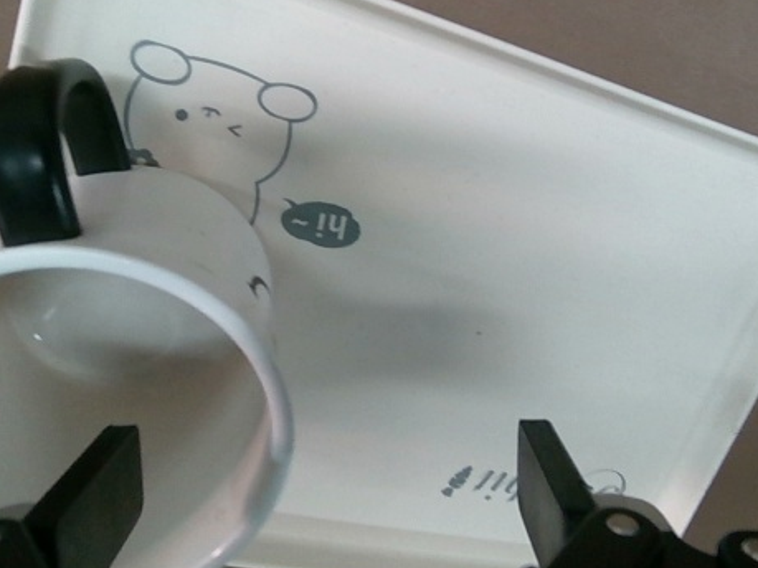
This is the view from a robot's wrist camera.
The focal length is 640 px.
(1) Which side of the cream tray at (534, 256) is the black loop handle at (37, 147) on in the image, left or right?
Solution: Left.
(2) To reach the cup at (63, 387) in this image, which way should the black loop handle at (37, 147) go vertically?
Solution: Down.
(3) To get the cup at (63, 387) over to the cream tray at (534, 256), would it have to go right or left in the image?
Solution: Right.
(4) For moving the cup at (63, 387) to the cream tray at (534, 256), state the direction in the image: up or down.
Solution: Up.
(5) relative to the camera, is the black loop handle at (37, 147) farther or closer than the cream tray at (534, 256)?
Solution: Closer.
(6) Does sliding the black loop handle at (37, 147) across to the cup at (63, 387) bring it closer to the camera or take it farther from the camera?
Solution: Farther.
